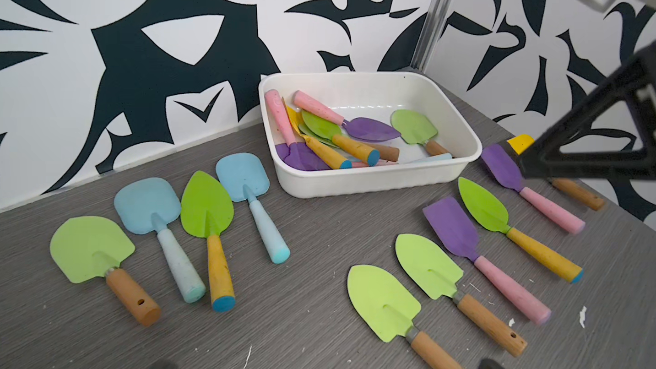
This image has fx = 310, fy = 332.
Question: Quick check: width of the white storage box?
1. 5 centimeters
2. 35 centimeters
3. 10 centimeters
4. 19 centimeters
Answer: 2

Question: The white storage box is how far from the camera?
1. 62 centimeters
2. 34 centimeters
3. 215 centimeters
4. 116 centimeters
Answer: 1

